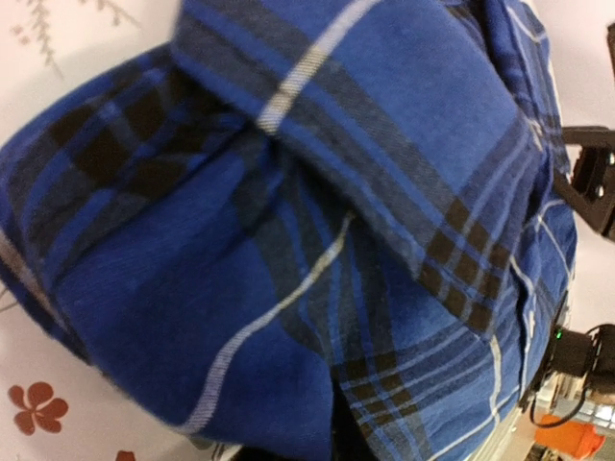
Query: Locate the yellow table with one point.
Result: no yellow table visible
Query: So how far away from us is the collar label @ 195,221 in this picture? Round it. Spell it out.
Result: not in this picture
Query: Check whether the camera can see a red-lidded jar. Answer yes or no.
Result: no
